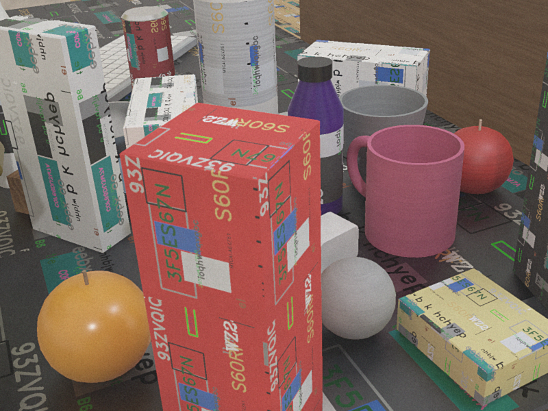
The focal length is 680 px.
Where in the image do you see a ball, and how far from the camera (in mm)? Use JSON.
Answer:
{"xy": [356, 298], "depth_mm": 448}

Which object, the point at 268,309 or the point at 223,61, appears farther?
the point at 223,61

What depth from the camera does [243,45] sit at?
0.733m

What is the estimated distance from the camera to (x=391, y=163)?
532 mm

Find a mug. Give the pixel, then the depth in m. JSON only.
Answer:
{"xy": [407, 190], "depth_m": 0.536}

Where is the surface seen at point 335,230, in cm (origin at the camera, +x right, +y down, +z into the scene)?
(4.9, 2.0, 54.2)

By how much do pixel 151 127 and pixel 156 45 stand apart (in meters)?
0.409

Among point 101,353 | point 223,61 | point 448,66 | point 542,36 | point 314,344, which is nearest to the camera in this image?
point 314,344

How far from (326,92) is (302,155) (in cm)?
27.8

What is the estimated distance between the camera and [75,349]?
41.6 cm

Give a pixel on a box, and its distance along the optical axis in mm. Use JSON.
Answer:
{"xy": [62, 130], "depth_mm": 543}

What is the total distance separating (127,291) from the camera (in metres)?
0.439

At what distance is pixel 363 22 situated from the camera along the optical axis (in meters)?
1.413

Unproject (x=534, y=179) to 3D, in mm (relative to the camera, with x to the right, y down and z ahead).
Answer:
(187, -18, 491)

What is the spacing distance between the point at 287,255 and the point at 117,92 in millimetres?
648

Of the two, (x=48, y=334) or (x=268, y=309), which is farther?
(x=48, y=334)

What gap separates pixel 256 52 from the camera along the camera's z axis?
743mm

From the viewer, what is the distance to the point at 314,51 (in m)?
0.791

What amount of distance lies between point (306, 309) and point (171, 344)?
0.071 meters

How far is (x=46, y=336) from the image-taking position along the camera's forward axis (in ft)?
1.390
